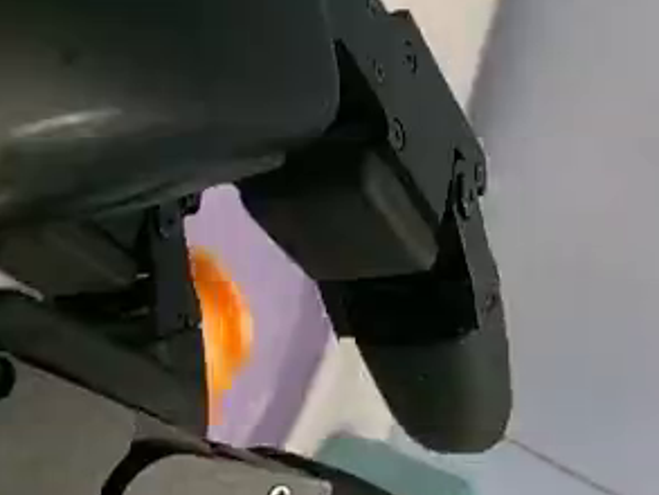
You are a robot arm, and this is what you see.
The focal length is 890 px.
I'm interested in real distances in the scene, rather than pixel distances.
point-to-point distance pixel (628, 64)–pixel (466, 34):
9cm
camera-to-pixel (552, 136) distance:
54cm
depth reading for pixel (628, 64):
51cm
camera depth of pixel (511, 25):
54cm
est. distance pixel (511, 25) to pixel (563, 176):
9cm
